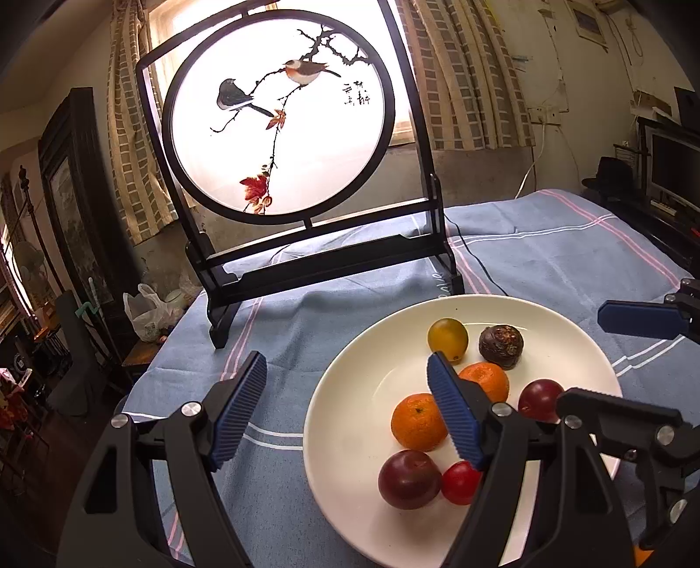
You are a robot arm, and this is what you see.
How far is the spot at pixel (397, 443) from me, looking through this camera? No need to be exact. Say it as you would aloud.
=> Eighteen centimetres
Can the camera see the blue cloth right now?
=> Yep
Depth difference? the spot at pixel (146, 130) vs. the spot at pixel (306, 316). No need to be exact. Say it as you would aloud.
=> Thirty-six centimetres
